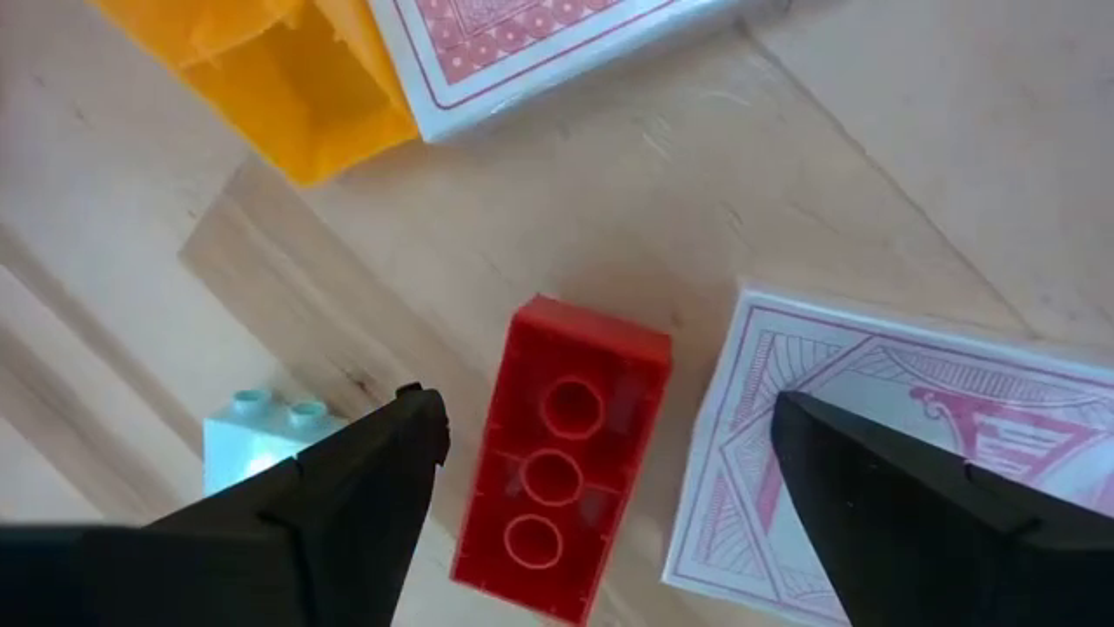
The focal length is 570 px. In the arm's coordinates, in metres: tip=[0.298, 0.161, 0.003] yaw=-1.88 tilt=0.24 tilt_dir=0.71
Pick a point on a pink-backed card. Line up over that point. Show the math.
Pink-backed card: at (966, 410)
Where the gripper would land: (612, 411)
Error right in the picture ≈ 0.070 m
Error up in the picture ≈ -0.002 m
Picture right, in the arm's axes = (cos(yaw), sin(yaw)) = (cos(-1.88), sin(-1.88)) = (-0.304, -0.953)
Picture up, in the arm's axes = (-sin(yaw), cos(yaw)) = (0.953, -0.304)
Move = error right · picture right + error up · picture up = 0.070 · (-0.304, -0.953) + (-0.002) · (0.953, -0.304) = (-0.023, -0.066) m
New position = tip + move = (0.298, 0.161) + (-0.023, -0.066) = (0.275, 0.095) m
Distance to move = √((-0.023)² + (-0.066)²) = 0.070 m
Lined up to begin with (within 0.02 m)? 0.070 ≥ 0.02, so no
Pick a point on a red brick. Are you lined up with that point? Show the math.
Red brick: at (561, 462)
Where the gripper would land: (612, 411)
Error right in the picture ≈ -0.010 m
Error up in the picture ≈ -0.013 m
Picture right, in the arm's axes = (cos(yaw), sin(yaw)) = (cos(-1.88), sin(-1.88)) = (-0.304, -0.953)
Picture up, in the arm's axes = (-sin(yaw), cos(yaw)) = (0.953, -0.304)
Move = error right · picture right + error up · picture up = -0.010 · (-0.304, -0.953) + (-0.013) · (0.953, -0.304) = (-0.009, 0.013) m
New position = tip + move = (0.298, 0.161) + (-0.009, 0.013) = (0.289, 0.174) m
Distance to move = √((-0.009)² + 0.013²) = 0.016 m
Lined up (within 0.02 m)? 0.016 < 0.02, so yes
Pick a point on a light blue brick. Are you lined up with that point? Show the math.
Light blue brick: at (261, 443)
Where the gripper would land: (612, 411)
Error right in the picture ≈ -0.083 m
Error up in the picture ≈ -0.018 m
Picture right, in the arm's axes = (cos(yaw), sin(yaw)) = (cos(-1.88), sin(-1.88)) = (-0.304, -0.953)
Picture up, in the arm's axes = (-sin(yaw), cos(yaw)) = (0.953, -0.304)
Move = error right · picture right + error up · picture up = -0.083 · (-0.304, -0.953) + (-0.018) · (0.953, -0.304) = (0.008, 0.085) m
New position = tip + move = (0.298, 0.161) + (0.008, 0.085) = (0.306, 0.246) m
Distance to move = √(0.008² + 0.085²) = 0.085 m
Lined up (within 0.02 m)? 0.085 ≥ 0.02, so no
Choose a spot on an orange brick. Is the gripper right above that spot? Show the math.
Orange brick: at (298, 70)
Where the gripper would land: (612, 411)
Error right in the picture ≈ -0.068 m
Error up in the picture ≈ 0.065 m
Picture right, in the arm's axes = (cos(yaw), sin(yaw)) = (cos(-1.88), sin(-1.88)) = (-0.304, -0.953)
Picture up, in the arm's axes = (-sin(yaw), cos(yaw)) = (0.953, -0.304)
Move = error right · picture right + error up · picture up = -0.068 · (-0.304, -0.953) + 0.065 · (0.953, -0.304) = (0.083, 0.045) m
New position = tip + move = (0.298, 0.161) + (0.083, 0.045) = (0.381, 0.206) m
Distance to move = √(0.083² + 0.045²) = 0.094 m
Lined up (within 0.02 m)? 0.094 ≥ 0.02, so no
